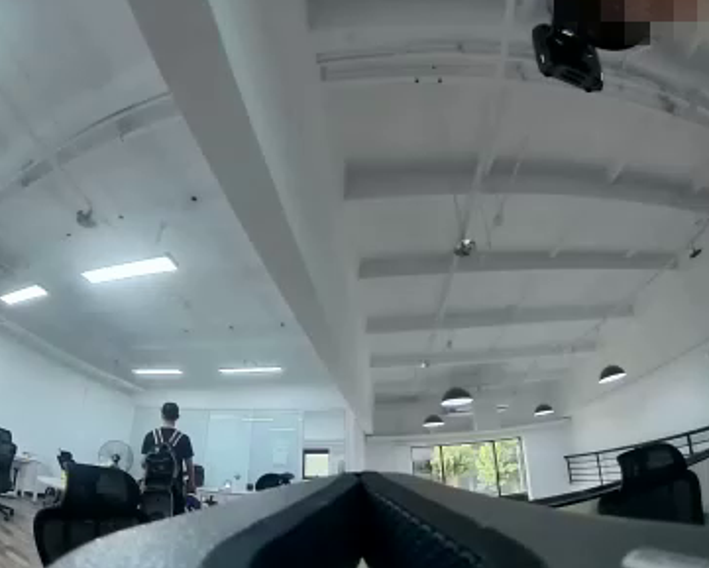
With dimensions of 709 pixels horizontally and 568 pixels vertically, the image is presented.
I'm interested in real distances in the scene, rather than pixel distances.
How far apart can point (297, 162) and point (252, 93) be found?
0.545 metres

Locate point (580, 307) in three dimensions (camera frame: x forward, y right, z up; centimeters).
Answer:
(485.3, 428.6, -32.5)

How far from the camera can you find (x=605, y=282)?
13.746 ft

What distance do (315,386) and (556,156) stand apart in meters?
5.459

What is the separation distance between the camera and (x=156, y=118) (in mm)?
1984

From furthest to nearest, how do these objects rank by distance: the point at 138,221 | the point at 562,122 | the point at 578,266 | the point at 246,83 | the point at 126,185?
the point at 578,266, the point at 138,221, the point at 126,185, the point at 562,122, the point at 246,83

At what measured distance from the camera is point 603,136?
222.1 cm

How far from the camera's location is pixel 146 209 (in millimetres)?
2941

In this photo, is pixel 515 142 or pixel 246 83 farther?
pixel 515 142

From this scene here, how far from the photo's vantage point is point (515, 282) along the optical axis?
4.269m

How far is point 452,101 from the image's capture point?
2.163 metres

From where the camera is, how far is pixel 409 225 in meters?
3.409

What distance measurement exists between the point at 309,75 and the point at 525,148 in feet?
6.562

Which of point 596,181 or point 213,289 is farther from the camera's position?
point 213,289

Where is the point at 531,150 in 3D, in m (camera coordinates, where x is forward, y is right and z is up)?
(2.473, 1.621, 1.285)

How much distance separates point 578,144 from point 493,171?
34.29 inches

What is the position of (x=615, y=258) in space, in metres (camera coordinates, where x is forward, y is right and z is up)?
(3.736, 3.988, 0.526)

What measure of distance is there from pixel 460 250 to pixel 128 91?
2878mm

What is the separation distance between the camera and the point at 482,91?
2070 mm

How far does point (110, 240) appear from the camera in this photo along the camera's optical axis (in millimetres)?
3259

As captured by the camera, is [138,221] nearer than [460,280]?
Yes

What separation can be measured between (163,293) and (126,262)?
211.0 cm

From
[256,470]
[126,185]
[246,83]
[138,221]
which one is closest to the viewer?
[246,83]
